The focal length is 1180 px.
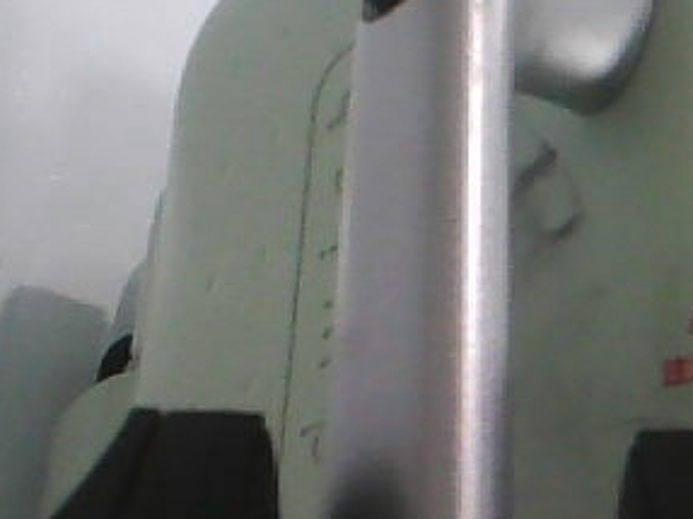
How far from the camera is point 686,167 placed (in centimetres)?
13.8

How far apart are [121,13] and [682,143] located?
0.290 meters

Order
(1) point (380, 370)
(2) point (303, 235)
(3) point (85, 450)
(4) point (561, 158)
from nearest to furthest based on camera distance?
(1) point (380, 370) < (4) point (561, 158) < (2) point (303, 235) < (3) point (85, 450)

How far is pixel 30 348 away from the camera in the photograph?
343mm

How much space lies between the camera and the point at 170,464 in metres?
0.103

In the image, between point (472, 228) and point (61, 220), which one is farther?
point (61, 220)

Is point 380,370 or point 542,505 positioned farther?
point 542,505

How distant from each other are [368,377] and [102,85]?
0.295 m

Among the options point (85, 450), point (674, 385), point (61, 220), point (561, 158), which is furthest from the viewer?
point (61, 220)

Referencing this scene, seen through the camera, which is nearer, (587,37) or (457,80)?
(457,80)

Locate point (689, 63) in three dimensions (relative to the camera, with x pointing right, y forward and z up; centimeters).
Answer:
(4.3, 14.5, 2.5)

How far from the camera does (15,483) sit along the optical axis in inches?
12.95

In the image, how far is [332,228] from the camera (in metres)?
0.190

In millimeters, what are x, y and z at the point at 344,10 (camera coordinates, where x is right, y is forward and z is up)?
(0, 208, 44)

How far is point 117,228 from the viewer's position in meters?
0.373

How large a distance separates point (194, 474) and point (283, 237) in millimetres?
101

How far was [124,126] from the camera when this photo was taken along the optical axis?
38.6cm

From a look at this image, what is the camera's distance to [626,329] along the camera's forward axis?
13.7 cm

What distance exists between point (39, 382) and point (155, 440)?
0.806ft

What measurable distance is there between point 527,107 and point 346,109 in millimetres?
44

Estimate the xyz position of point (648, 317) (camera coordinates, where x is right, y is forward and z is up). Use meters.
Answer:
(0.035, 0.135, -0.007)

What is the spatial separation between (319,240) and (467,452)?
0.093 meters

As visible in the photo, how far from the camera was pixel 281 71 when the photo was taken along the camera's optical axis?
0.219 meters
